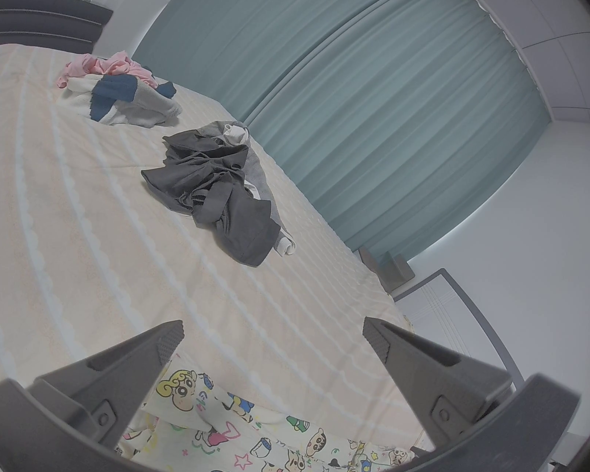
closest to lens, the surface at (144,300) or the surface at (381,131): The surface at (144,300).
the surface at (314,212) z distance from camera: 1160 millimeters.
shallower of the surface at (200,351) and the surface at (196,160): The surface at (200,351).
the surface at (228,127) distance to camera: 515 millimeters.
